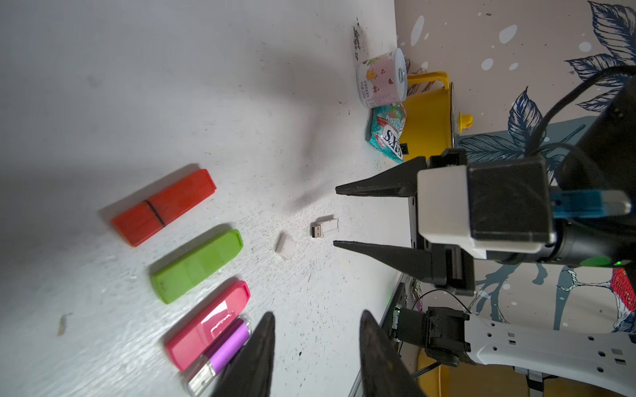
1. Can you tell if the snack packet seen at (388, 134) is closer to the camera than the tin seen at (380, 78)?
No
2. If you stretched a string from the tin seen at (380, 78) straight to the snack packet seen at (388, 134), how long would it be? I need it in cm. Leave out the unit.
9.5
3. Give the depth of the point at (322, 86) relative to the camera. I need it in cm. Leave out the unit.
27.8
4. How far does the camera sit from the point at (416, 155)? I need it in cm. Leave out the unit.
53.8
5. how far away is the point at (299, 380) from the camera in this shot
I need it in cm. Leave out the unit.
23.3
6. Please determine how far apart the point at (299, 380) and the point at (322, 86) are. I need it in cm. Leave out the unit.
31.4
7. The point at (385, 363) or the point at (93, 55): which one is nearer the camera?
point at (385, 363)
